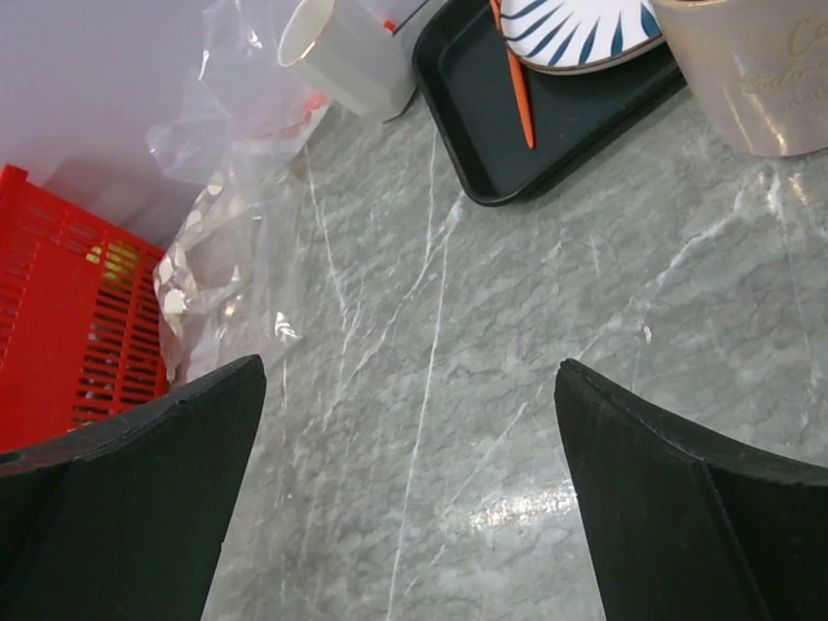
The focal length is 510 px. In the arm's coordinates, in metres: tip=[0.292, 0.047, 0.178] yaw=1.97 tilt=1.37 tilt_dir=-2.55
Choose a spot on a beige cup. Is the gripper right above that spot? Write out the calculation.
Beige cup: pixel (752, 57)
Spot straight below the gripper: (641, 442)
Offset right in the picture: about 0.100 m
Offset up in the picture: about 0.128 m
Picture right, in the arm's axes = (cos(yaw), sin(yaw)) = (cos(1.97), sin(1.97)) = (-0.389, 0.921)
Picture up, in the arm's axes = (-sin(yaw), cos(yaw)) = (-0.921, -0.389)
Move = offset right * picture right + offset up * picture up = 0.100 * (-0.389, 0.921) + 0.128 * (-0.921, -0.389) = (-0.157, 0.042) m
Target = tip + move = (0.292, 0.047) + (-0.157, 0.042) = (0.135, 0.089) m
Distance to move = sqrt((-0.157)^2 + 0.042^2) = 0.163 m
Lined up (within 0.02 m)? 0.163 >= 0.02, so no
